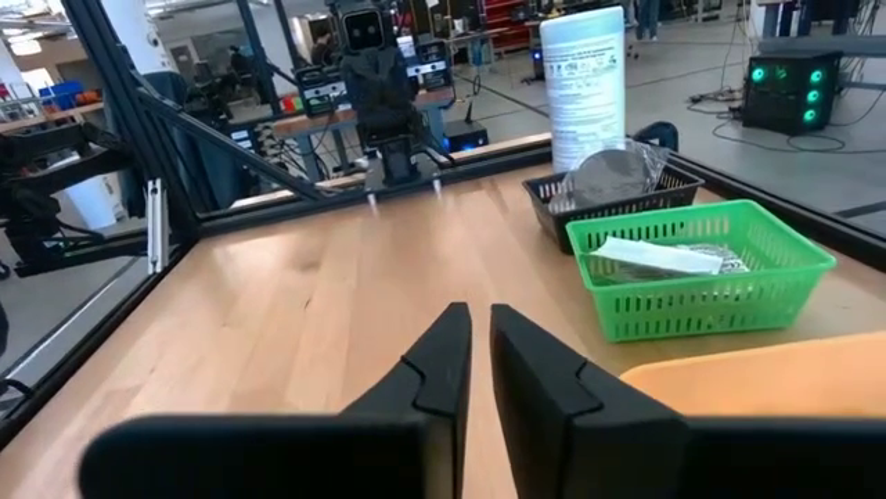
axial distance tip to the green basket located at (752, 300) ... 6.8 in.
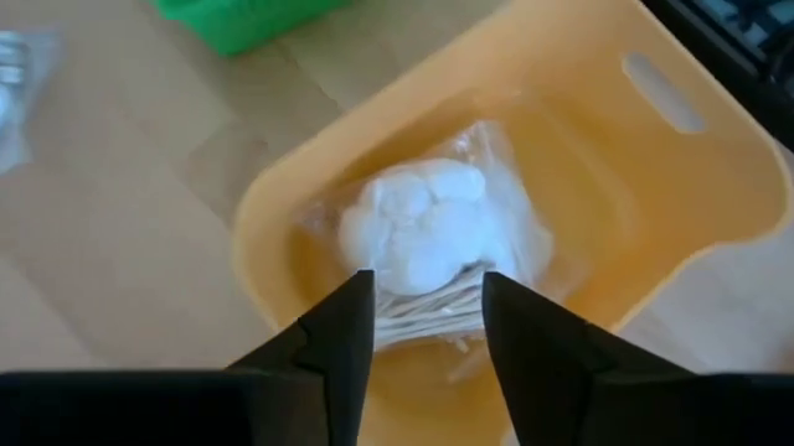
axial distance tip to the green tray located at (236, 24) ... 5.7 in.
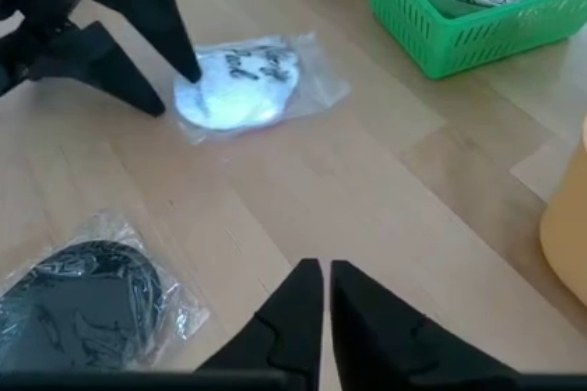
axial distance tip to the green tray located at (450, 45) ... 7.9 in.
